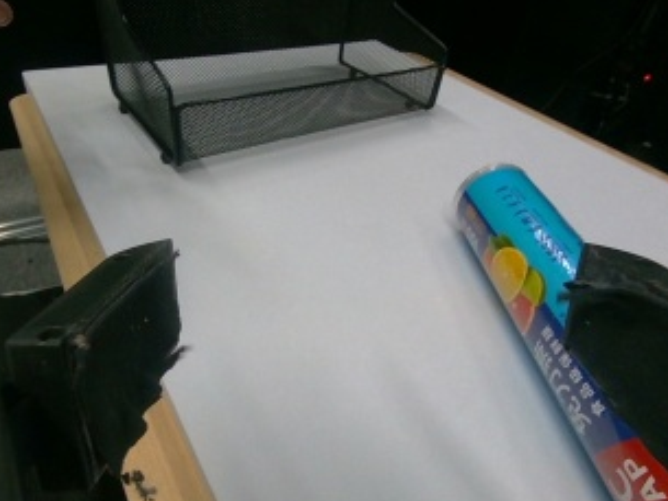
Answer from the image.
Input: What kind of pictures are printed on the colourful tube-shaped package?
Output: Citrus fruit slices
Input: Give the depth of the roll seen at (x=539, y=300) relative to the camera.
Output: I'd estimate 25.6 cm.
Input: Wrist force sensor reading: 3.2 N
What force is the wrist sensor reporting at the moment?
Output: The wrist sensor is reporting a force of 3.2 N.
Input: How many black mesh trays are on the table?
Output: Just one
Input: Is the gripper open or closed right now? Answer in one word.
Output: Open
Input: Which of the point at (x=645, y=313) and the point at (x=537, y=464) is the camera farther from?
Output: That would be the point at (x=537, y=464).
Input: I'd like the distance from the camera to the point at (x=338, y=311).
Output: Its depth is about 29.3 cm.
